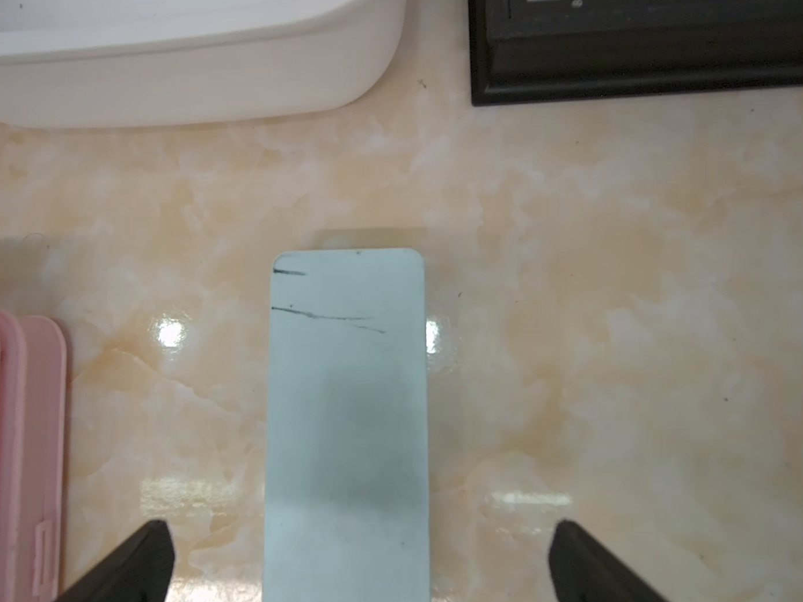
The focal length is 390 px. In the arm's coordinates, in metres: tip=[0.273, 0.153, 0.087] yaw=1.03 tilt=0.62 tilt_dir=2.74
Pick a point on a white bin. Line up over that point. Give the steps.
White bin: at (120, 84)
Going straight down, the gripper lands at: (379, 492)
Offset right in the picture ≈ -0.103 m
Offset up in the picture ≈ 0.150 m
Picture right, in the arm's axes = (cos(yaw), sin(yaw)) = (cos(1.03), sin(1.03)) = (0.515, 0.857)
Picture up, in the arm's axes = (-sin(yaw), cos(yaw)) = (-0.857, 0.515)
Move = offset right × picture right + offset up × picture up = -0.103 × (0.515, 0.857) + 0.150 × (-0.857, 0.515) = (-0.182, -0.011) m
Target = tip + move = (0.273, 0.153) + (-0.182, -0.011) = (0.091, 0.142) m
Distance to move = √((-0.182)² + (-0.011)²) = 0.182 m
Lined up already (within 0.02 m)? 0.182 ≥ 0.02, so no
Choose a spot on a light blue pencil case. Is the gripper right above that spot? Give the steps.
Light blue pencil case: at (349, 416)
Going straight down, the gripper lands at: (379, 492)
Offset right in the picture ≈ -0.012 m
Offset up in the picture ≈ 0.028 m
Picture right, in the arm's axes = (cos(yaw), sin(yaw)) = (cos(1.03), sin(1.03)) = (0.515, 0.857)
Picture up, in the arm's axes = (-sin(yaw), cos(yaw)) = (-0.857, 0.515)
Move = offset right × picture right + offset up × picture up = -0.012 × (0.515, 0.857) + 0.028 × (-0.857, 0.515) = (-0.030, 0.004) m
Target = tip + move = (0.273, 0.153) + (-0.030, 0.004) = (0.243, 0.157) m
Distance to move = √((-0.030)² + 0.004²) = 0.030 m
Lined up (within 0.02 m)? 0.030 ≥ 0.02, so no
